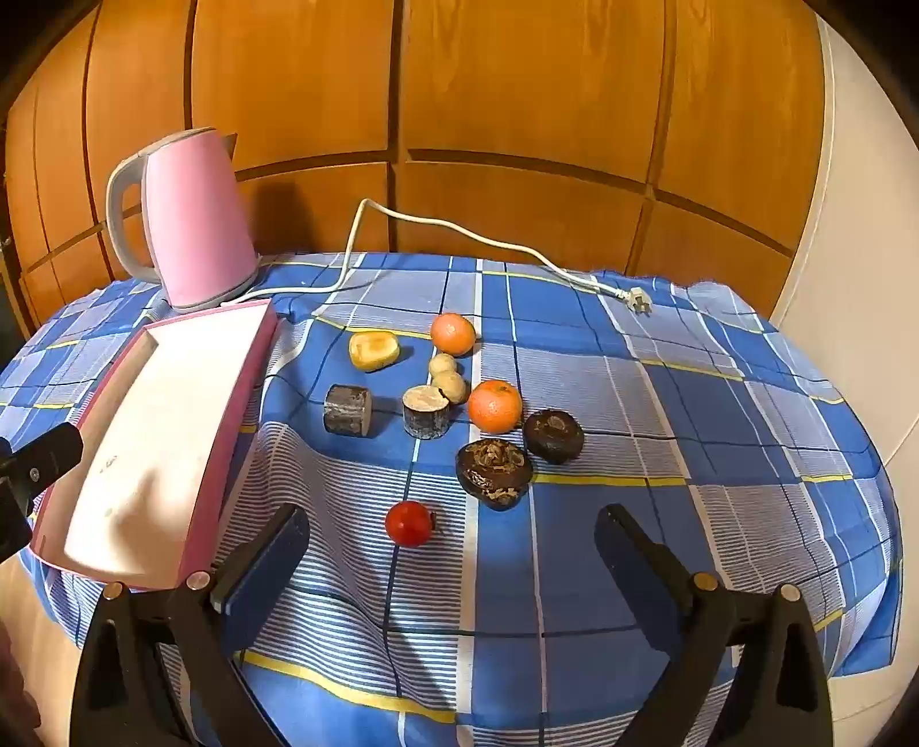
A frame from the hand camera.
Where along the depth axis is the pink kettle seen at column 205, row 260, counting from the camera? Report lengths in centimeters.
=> 33.3
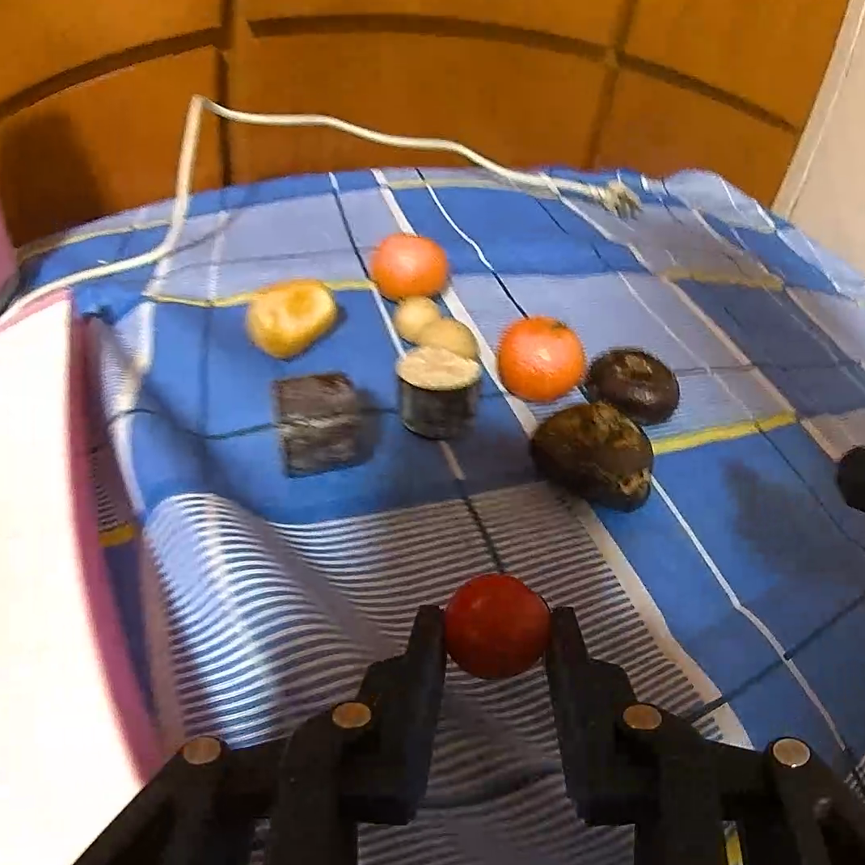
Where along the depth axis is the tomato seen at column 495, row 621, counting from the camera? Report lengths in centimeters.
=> 10.7
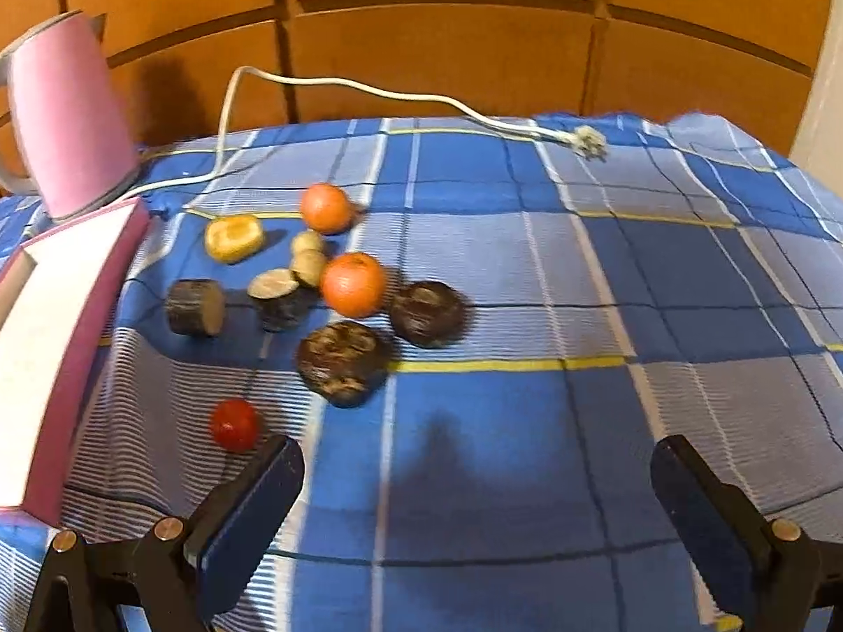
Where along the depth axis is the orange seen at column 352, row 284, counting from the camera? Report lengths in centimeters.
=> 23.4
